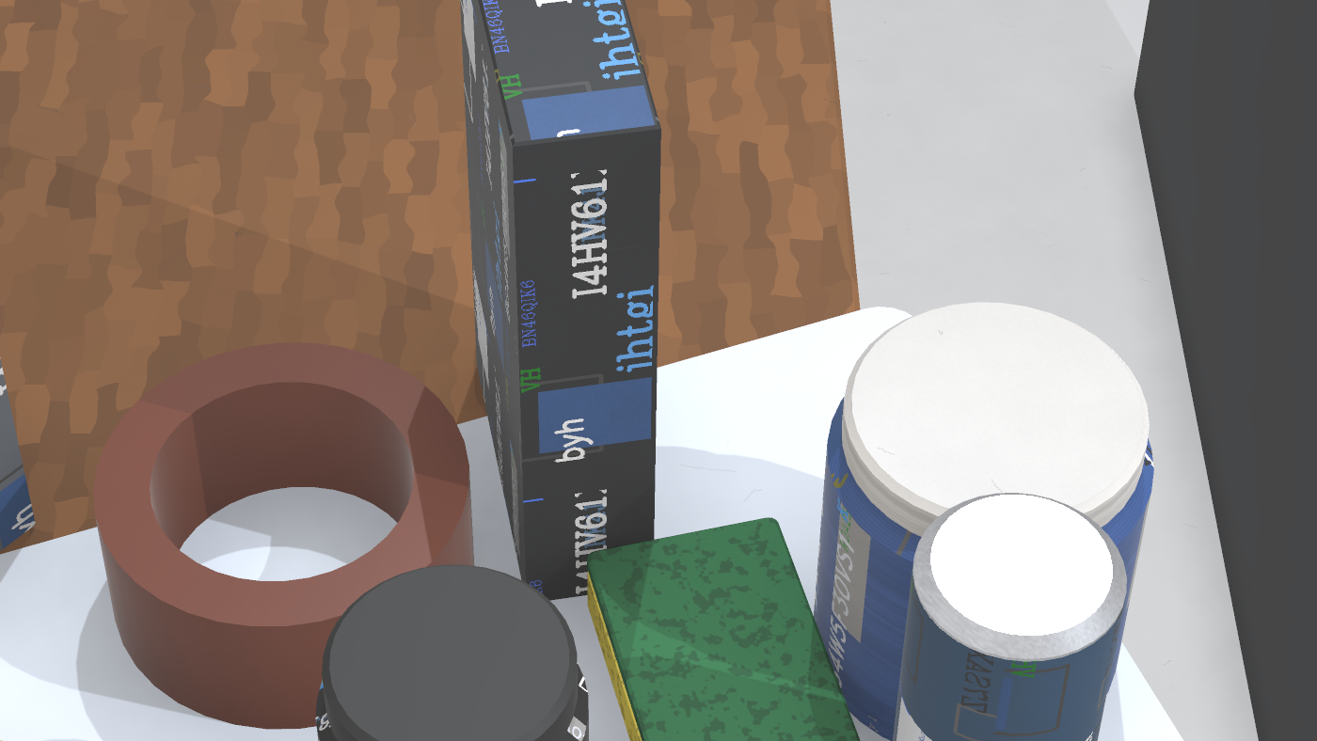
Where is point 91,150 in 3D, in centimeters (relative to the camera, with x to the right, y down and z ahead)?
(-19.4, -7.5, 105.5)

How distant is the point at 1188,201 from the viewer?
2.198m

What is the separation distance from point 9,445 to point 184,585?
8.3 centimetres

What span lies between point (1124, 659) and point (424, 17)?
1.185 feet

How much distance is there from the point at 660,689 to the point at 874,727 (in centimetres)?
6.4

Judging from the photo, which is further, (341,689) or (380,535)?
(380,535)

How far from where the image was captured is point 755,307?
1.009 meters

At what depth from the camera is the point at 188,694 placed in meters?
0.891

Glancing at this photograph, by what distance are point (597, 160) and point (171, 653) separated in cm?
20.1

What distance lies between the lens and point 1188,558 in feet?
6.866

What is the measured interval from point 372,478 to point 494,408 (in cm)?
4.3

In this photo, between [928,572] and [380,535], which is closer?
[928,572]

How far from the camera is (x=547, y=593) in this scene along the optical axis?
92.1cm

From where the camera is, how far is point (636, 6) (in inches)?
43.70

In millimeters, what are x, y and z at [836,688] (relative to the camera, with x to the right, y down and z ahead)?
(50, 90, 873)

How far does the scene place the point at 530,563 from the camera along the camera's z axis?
2.984ft

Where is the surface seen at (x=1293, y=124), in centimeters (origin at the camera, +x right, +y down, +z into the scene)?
(38.5, -14.9, 187.4)

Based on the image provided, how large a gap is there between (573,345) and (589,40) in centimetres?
8.6

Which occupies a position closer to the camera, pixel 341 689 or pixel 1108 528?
pixel 341 689

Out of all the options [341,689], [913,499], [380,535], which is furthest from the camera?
[380,535]

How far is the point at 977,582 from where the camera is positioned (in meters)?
0.760

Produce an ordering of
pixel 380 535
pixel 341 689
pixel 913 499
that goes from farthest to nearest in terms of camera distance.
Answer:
pixel 380 535 → pixel 913 499 → pixel 341 689

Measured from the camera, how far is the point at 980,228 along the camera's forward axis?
90.79 inches
